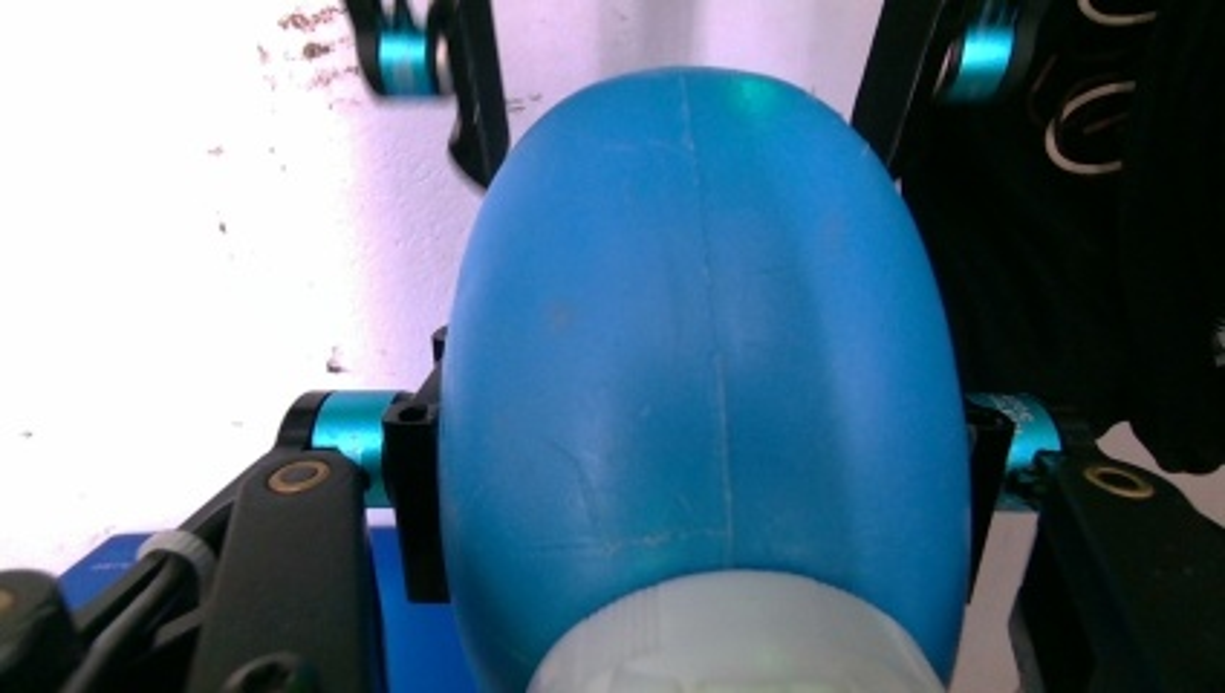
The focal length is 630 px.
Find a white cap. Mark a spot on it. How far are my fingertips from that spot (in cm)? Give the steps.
Where the fingertips would meet: at (666, 388), depth ~ 11.4 cm
White cap: at (741, 630), depth ~ 5.3 cm
Forward = object depth - fingertip depth = 5.3 - 11.4 = -6.1 cm
Right of the fingertips ~ 0.1 cm
Down from the fingertips ~ 1.7 cm
Distance = sqrt(forward**2 + right**2 + down**2) = sqrt((-6.1)**2 + 0.1**2 + 1.7**2) = 6.3 cm
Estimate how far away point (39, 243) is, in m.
0.269
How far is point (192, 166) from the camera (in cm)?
26.0
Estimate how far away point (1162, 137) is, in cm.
30.6
